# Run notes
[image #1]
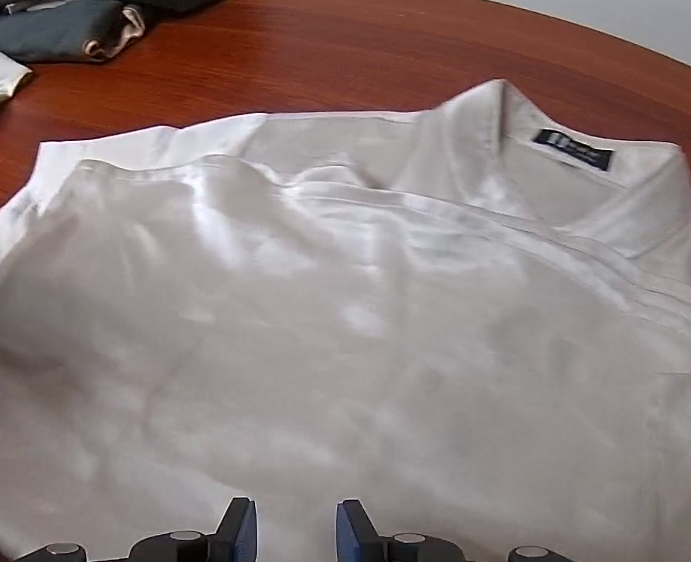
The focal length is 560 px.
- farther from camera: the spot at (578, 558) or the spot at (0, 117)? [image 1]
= spot at (0, 117)
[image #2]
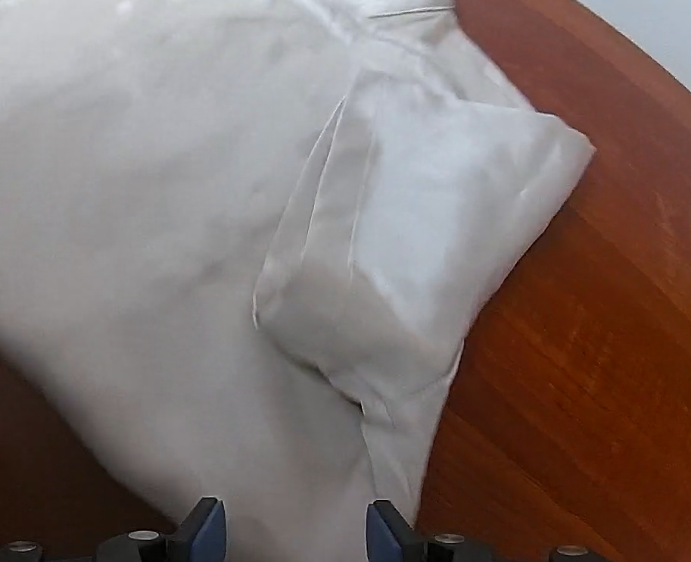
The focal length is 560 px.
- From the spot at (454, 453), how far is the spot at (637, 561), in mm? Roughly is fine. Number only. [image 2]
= 116
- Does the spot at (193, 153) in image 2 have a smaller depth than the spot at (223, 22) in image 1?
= Yep
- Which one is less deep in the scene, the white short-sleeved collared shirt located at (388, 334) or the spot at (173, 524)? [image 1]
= spot at (173, 524)
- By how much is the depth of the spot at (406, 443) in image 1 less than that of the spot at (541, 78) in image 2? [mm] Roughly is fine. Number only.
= 136
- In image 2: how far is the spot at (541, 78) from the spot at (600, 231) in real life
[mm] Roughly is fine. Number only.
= 136
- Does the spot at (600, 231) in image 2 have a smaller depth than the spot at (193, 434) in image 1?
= Nope
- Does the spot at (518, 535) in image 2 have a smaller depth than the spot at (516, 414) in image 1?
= Yep
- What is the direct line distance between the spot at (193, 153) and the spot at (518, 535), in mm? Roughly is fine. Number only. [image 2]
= 213
